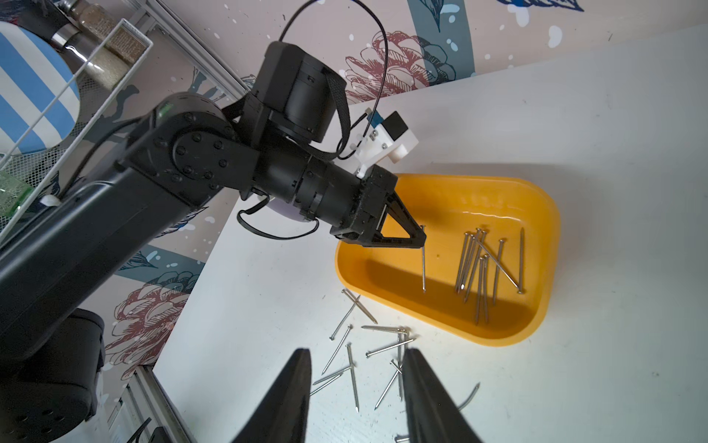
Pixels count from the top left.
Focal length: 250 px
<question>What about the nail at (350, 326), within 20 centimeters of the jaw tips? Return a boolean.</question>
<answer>false</answer>
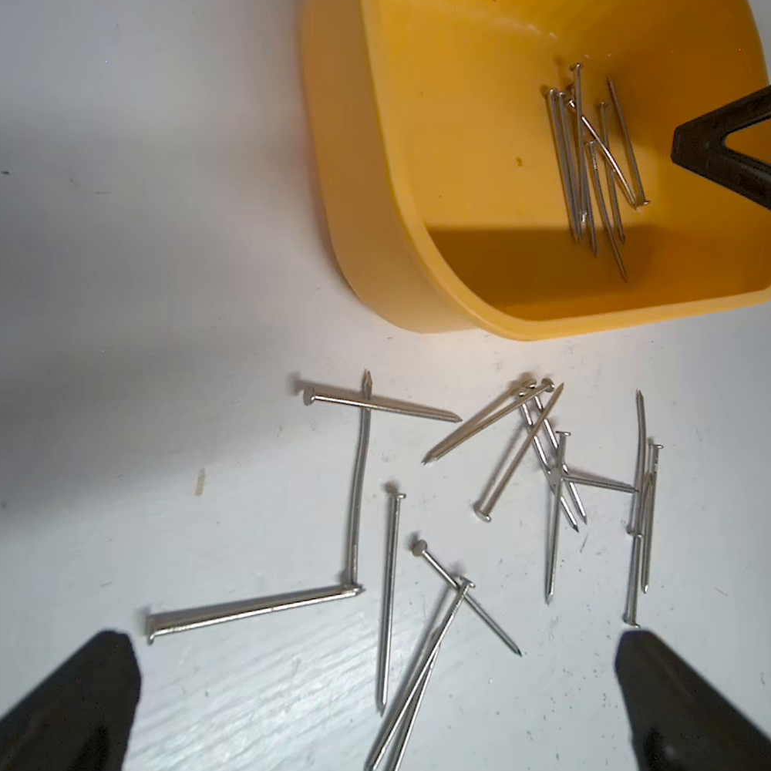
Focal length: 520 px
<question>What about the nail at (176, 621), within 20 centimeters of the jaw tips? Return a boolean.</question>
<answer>true</answer>
